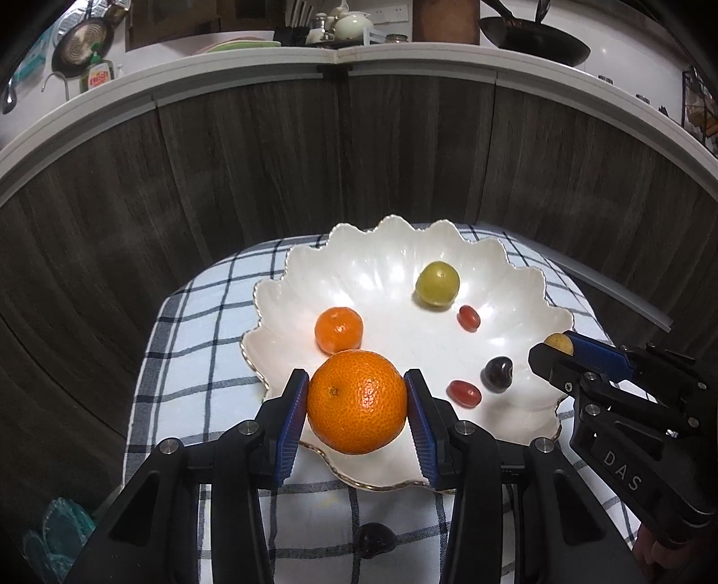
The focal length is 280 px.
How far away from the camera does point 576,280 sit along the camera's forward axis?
0.467 metres

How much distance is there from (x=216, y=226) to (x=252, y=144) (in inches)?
6.99

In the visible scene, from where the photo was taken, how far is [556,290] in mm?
309

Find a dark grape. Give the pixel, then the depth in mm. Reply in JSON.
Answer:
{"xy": [497, 373], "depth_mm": 209}

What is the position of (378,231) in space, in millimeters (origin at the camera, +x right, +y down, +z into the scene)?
(27, -86, 310)

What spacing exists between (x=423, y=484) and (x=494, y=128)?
1.877ft

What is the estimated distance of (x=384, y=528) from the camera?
136 millimetres

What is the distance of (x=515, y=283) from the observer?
0.260m

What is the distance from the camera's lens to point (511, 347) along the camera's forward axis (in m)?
0.241

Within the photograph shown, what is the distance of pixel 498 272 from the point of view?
0.904ft

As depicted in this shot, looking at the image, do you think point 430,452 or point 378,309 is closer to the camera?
point 430,452

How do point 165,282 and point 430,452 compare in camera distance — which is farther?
point 165,282

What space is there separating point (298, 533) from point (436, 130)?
666 mm

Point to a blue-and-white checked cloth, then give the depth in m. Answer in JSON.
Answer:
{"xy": [202, 341], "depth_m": 0.270}

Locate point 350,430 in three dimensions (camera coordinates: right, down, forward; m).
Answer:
(-0.002, 0.046, 0.094)

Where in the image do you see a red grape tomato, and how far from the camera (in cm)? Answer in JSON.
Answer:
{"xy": [469, 318], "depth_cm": 26.4}

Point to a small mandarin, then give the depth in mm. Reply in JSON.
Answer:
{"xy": [338, 329], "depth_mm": 237}

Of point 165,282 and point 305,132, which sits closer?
point 165,282

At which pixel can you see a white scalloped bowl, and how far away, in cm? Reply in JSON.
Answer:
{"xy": [295, 269], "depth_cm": 27.0}

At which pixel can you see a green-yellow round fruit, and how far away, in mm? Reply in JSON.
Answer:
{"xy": [436, 284], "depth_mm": 268}

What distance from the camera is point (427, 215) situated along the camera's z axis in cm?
63.2

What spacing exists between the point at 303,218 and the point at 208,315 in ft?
1.438

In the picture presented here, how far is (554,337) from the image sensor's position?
129mm
